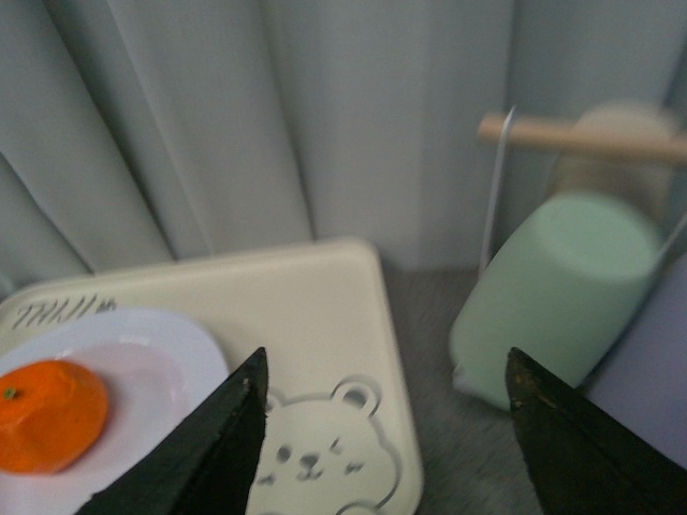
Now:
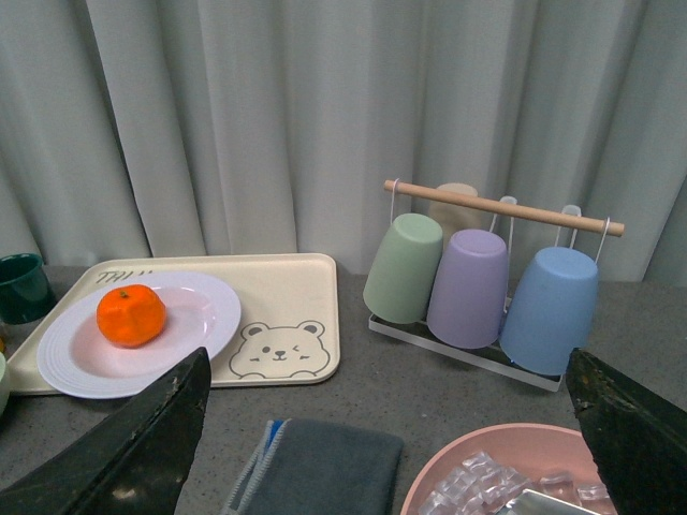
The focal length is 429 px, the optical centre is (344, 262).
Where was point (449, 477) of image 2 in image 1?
out of view
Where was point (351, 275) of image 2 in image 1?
[404, 273]
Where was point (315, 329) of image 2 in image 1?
[362, 400]
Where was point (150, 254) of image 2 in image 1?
[90, 271]
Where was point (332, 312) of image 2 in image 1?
[387, 357]
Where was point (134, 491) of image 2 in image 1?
on the gripper
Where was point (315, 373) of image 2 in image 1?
[379, 509]
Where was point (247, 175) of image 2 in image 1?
[208, 130]
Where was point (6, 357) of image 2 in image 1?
out of view
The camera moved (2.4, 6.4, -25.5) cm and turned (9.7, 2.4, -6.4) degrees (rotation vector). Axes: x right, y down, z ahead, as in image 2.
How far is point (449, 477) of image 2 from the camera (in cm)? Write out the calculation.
Same point in image 1: out of view, so can't triangulate
Estimated depth: about 28.9 cm
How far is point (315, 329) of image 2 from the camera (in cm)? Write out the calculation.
Same point in image 1: (362, 400)
Lens distortion: small
Without the rotation = (362, 400) rotated by (-9.7, -2.4, 6.4) degrees = (324, 486)
Parallax in y = 486 - 329 = 157 px
Pixels from centre = 486 - 262 = 224 px
Depth = (focal length * move down - pixels from centre * move ahead) / parallax = (429 * 6.4 - 224 * (-25.5)) / 157 = (2745.6 - (-5712)) / 157 = 8457.6 / 157 = 53.9 cm
